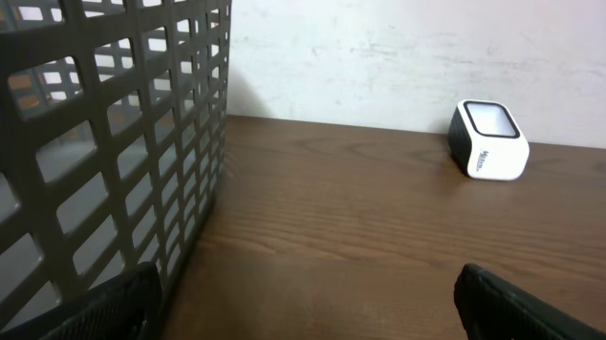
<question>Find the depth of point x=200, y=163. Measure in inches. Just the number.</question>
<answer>10.9</answer>
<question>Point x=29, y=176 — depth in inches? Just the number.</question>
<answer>3.7</answer>
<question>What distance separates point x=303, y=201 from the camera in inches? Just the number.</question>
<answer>15.8</answer>
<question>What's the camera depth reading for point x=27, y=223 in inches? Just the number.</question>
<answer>3.8</answer>
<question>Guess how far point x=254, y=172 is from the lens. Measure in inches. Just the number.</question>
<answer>17.8</answer>
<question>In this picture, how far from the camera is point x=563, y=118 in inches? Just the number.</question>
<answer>23.0</answer>
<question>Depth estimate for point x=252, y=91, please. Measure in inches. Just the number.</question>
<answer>22.6</answer>
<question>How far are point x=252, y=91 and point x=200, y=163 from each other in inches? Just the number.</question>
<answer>13.0</answer>
